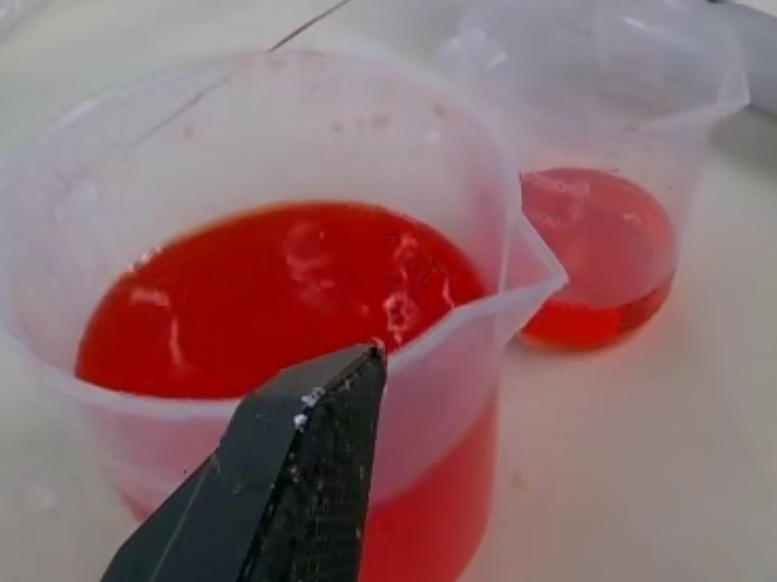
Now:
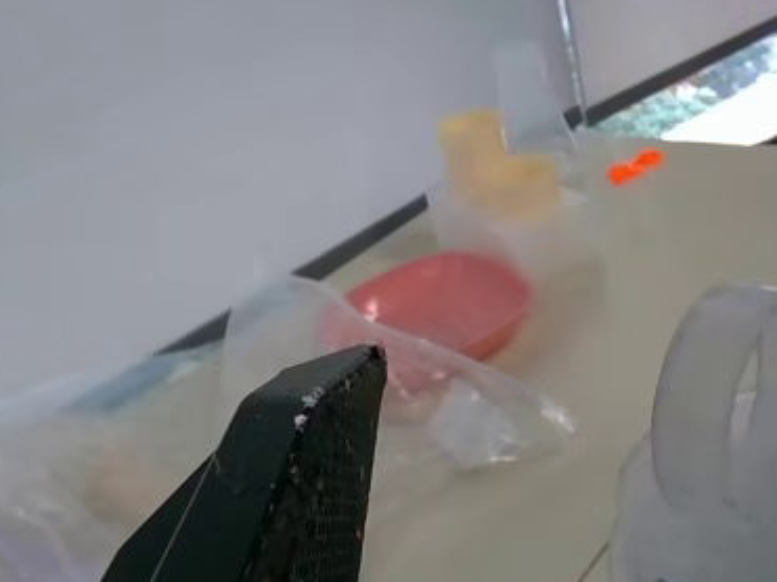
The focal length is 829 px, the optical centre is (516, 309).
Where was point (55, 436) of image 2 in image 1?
out of view
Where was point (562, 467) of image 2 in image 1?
out of view
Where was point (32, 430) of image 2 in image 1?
out of view
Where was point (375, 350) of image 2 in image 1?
on the gripper
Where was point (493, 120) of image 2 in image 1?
out of view
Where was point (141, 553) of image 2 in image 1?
on the gripper
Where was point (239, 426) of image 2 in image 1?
on the gripper
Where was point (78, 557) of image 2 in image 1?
out of view
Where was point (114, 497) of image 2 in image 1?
out of view
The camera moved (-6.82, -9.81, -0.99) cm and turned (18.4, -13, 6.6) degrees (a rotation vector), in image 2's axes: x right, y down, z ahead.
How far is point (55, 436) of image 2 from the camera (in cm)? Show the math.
Match in image 1: out of view, so can't triangulate
Depth ≈ 47.1 cm
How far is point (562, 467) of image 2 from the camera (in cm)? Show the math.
Match in image 1: out of view, so can't triangulate
Depth ≈ 45.2 cm
